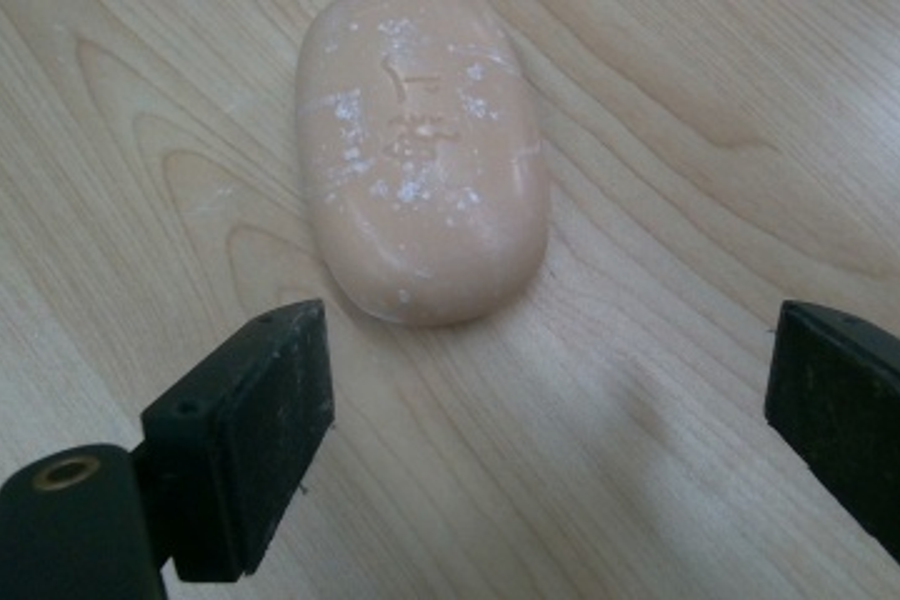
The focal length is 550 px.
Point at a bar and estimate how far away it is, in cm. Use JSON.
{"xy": [421, 156], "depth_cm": 11.9}
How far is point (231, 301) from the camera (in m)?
0.137
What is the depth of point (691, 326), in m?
0.140
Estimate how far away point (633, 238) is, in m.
0.145
